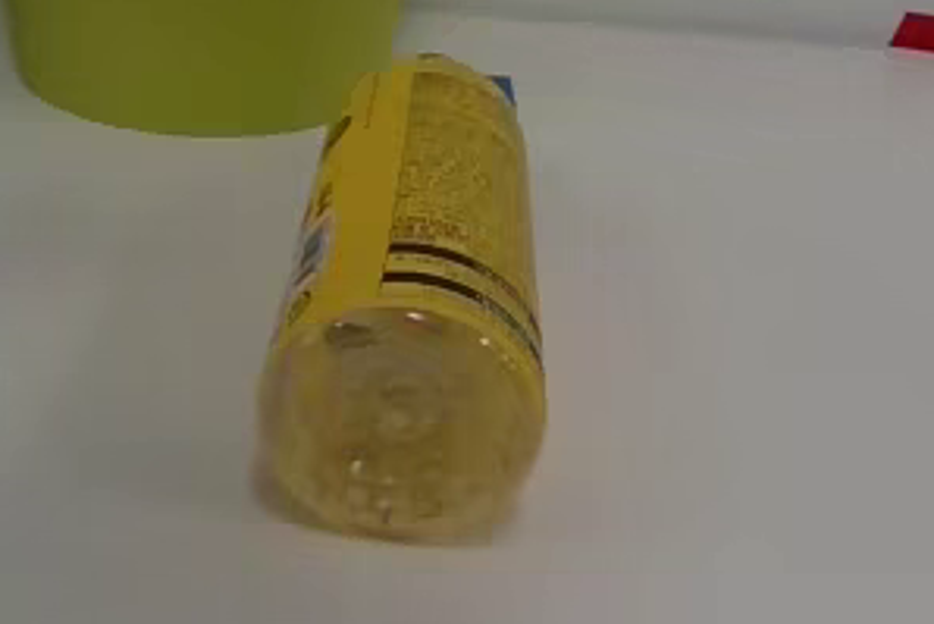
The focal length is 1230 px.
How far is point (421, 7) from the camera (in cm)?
61.6
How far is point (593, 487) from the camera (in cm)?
30.8
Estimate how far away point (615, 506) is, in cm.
30.3
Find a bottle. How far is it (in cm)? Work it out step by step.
Position in the image: (405, 349)
Endpoints: (286, 297), (534, 297)
Size in the image = 534 - 286 = 248 px
Real size: about 5.6 cm
Depth = focal length * real size / size in the image = 1230 * 5.6 / 248 = 27.8 cm
